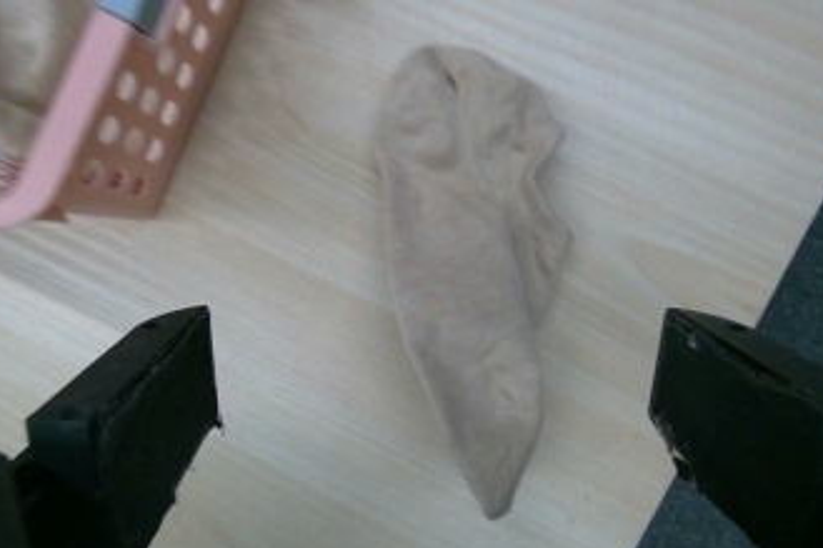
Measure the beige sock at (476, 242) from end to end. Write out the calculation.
Physical size ≈ 18.0 cm
Endpoints: (461, 48), (499, 517)
Size in pixels = √((499 - 461)² + (517 - 48)²) = 471 px
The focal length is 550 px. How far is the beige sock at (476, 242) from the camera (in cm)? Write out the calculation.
Depth = focal length · physical size / size in pixels = 550 · 18.0 / 471 = 21.0 cm
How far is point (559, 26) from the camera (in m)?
0.21
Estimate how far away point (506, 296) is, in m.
0.21
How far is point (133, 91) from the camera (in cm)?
17.0
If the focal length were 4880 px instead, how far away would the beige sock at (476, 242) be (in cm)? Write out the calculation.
Depth = focal length · physical size / size in pixels = 4880 · 18.0 / 471 = 186.5 cm
